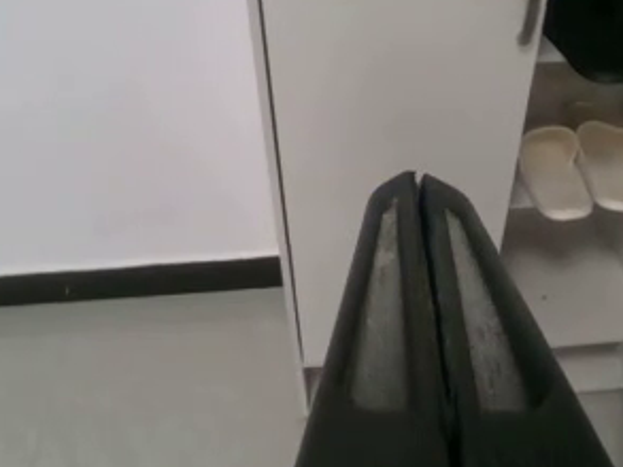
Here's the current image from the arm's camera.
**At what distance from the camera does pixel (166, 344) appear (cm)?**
About 121.4 centimeters

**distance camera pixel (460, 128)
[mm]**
About 702 millimeters

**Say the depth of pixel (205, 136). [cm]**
About 105.5 centimeters

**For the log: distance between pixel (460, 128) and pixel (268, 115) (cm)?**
About 19.6 centimeters

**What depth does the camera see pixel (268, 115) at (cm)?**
About 65.9 centimeters

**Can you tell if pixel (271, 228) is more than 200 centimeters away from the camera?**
No

